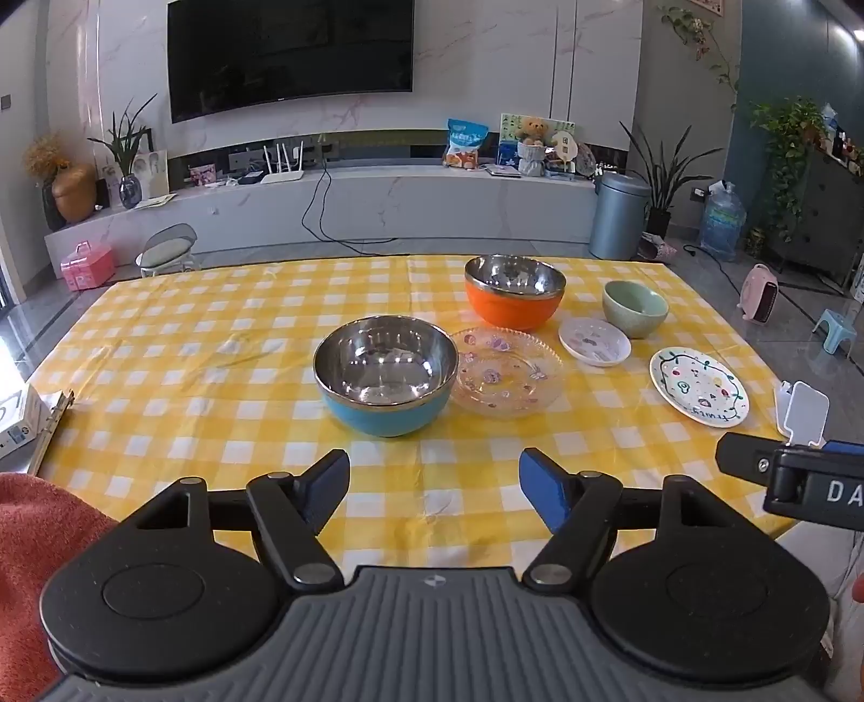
In this photo, the way the steel bowl seen at (385, 373) must go, left or right, to reach the small white dish seen at (595, 342) is right.
The shiny metal bowl seen at (511, 276) reaches the green bowl seen at (637, 315) after moving, by the camera's directions, 15 cm to the right, 5 cm down and 5 cm back.
The side of the image the orange bowl seen at (493, 296) must move toward to reach the green bowl seen at (637, 315) is the right.
